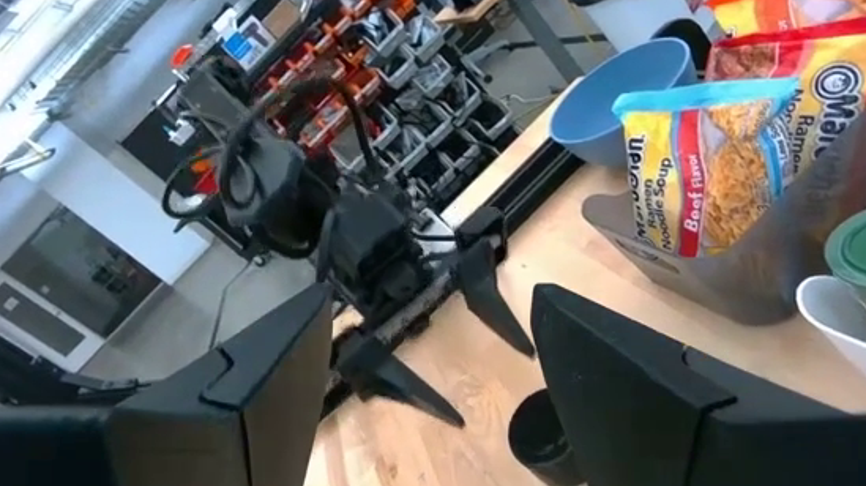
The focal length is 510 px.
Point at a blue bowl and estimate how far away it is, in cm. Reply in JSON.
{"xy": [653, 68], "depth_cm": 53.0}
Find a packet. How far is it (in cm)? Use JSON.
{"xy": [705, 131], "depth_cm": 33.3}
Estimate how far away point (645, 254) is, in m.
0.36
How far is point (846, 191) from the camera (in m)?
0.30
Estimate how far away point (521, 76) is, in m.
3.38
